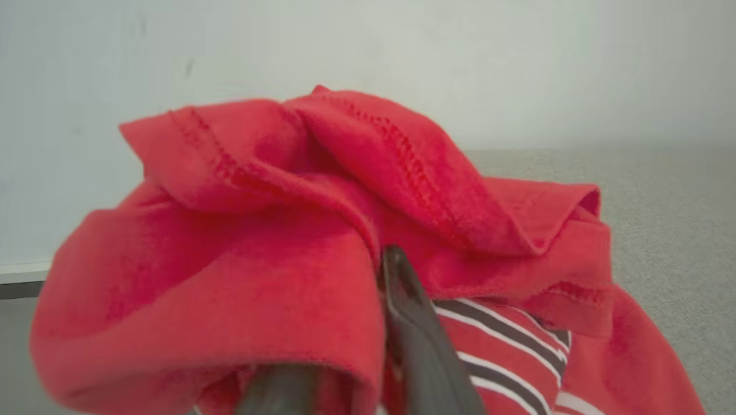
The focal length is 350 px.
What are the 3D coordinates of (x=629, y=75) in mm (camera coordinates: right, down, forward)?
(320, -163, 415)

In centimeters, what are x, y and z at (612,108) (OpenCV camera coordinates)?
(32.1, -13.0, 44.4)

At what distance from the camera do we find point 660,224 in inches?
9.41

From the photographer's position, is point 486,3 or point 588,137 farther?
point 588,137

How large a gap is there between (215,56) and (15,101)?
20.2cm

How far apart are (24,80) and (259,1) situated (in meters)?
0.235

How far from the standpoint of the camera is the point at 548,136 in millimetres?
458

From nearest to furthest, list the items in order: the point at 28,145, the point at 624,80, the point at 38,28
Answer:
the point at 38,28 → the point at 28,145 → the point at 624,80

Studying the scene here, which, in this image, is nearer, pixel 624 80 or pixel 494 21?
pixel 494 21

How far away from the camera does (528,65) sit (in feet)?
1.285

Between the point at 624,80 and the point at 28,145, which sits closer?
the point at 28,145

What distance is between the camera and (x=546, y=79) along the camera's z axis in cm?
40.5

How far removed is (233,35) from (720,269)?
0.426 meters

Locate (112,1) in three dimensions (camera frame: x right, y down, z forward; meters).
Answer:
(-0.215, -0.174, 0.295)

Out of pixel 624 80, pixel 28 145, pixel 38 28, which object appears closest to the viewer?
pixel 38 28

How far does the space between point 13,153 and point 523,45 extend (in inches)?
22.10

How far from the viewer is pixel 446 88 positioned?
395 millimetres

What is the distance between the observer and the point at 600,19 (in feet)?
1.210

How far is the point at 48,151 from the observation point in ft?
1.193

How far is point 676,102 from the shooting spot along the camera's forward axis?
0.451 m

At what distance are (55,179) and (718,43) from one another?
2.654 feet

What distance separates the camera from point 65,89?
0.330m

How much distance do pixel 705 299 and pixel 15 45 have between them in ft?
1.856
